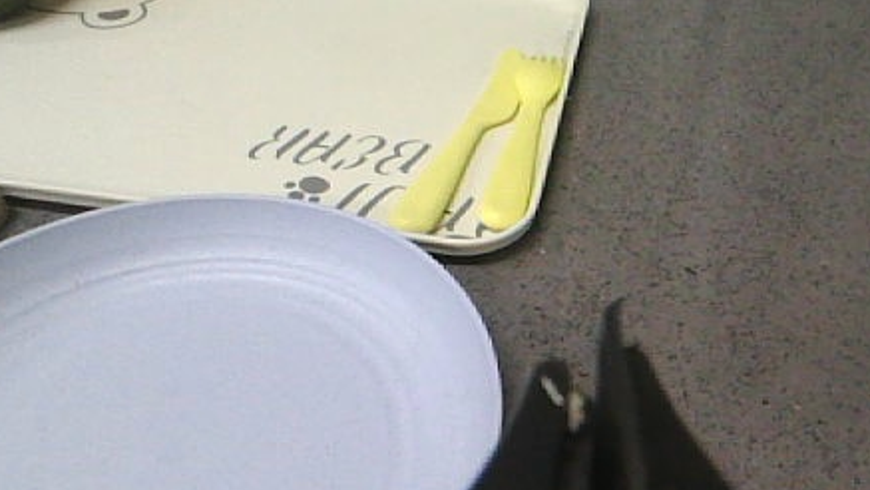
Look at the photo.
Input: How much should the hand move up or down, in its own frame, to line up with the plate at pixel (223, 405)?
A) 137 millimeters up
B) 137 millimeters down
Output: B
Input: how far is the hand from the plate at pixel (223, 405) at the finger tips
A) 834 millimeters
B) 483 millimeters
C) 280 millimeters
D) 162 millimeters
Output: C
